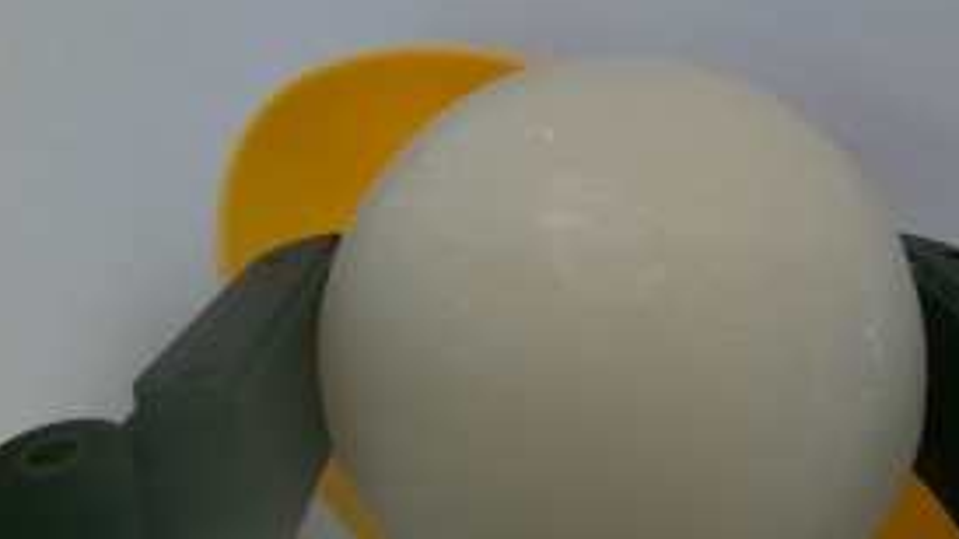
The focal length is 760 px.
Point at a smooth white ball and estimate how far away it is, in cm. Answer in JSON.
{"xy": [624, 344], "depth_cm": 7.0}
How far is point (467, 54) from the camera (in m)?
0.127
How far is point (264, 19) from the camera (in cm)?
19.7
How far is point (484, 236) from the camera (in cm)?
7.3
